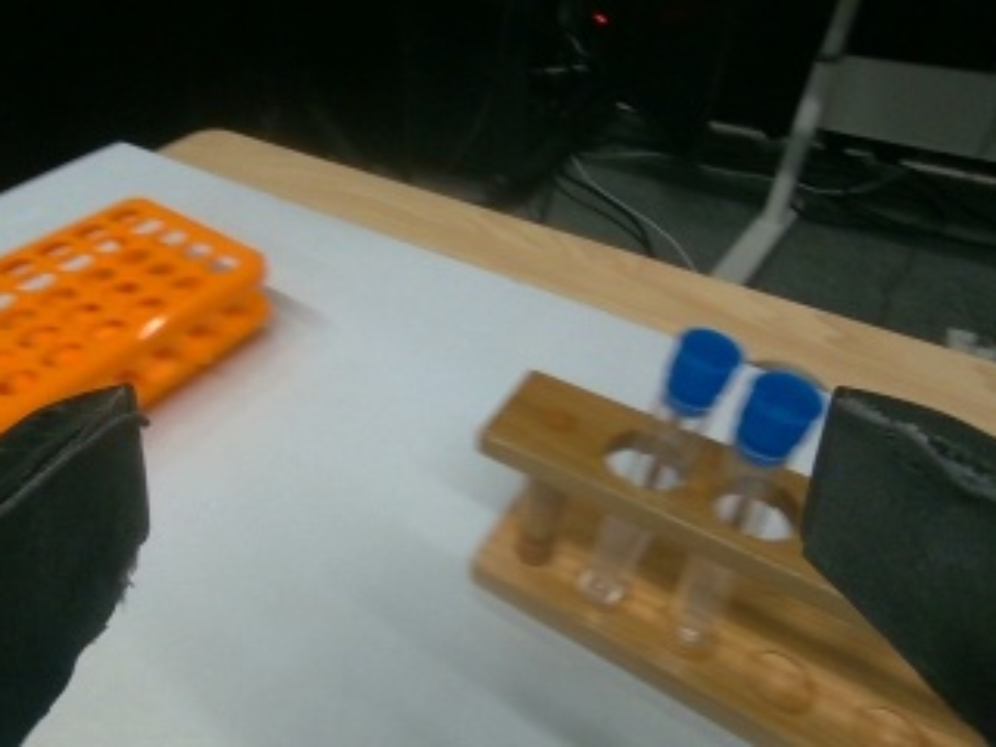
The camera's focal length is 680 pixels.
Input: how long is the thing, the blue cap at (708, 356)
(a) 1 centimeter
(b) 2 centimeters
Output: (b)
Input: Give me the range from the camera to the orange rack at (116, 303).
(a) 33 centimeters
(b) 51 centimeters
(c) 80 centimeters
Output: (a)
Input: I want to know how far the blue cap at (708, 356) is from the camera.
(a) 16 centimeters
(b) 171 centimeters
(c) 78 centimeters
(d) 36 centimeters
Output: (a)
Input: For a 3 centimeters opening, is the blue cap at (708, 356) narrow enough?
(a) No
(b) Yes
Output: (b)
